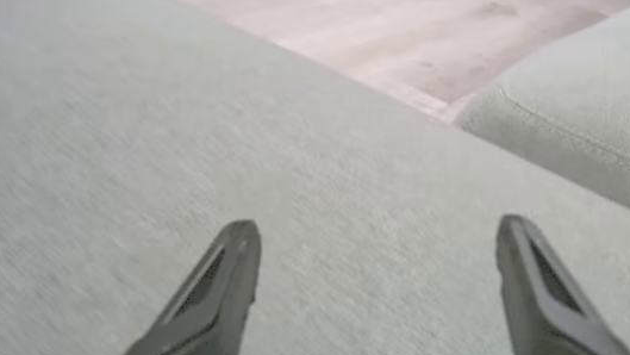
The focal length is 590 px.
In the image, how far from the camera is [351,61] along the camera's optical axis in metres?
1.361

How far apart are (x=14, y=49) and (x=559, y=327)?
32.8 cm

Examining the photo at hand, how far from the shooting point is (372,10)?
1.677 meters

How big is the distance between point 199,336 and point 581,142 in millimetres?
433

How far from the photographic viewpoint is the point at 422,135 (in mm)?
318

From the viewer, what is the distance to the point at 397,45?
1.480 metres

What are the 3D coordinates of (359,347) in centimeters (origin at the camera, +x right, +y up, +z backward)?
(1.3, -5.2, -17.7)

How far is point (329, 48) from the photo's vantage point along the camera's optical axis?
1.404m

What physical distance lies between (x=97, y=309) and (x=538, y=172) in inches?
9.17

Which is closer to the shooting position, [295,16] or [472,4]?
[295,16]

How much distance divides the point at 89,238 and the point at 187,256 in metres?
0.034

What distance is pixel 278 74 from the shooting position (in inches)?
14.08

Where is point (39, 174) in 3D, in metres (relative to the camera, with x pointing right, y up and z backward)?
(-0.104, 0.001, -0.233)

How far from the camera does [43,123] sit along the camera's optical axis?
0.866 feet

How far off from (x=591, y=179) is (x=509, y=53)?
3.968 feet

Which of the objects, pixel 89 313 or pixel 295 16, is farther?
pixel 295 16

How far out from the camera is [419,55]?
1445mm

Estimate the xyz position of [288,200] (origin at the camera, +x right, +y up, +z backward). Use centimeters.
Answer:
(-1.0, -0.9, -23.7)

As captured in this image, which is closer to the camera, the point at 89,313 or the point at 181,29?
the point at 89,313

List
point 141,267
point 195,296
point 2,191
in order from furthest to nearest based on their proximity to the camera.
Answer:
point 2,191 > point 141,267 > point 195,296

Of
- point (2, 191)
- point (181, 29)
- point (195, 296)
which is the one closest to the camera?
point (195, 296)

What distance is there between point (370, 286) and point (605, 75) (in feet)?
1.328

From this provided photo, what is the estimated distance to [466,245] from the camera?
0.749ft
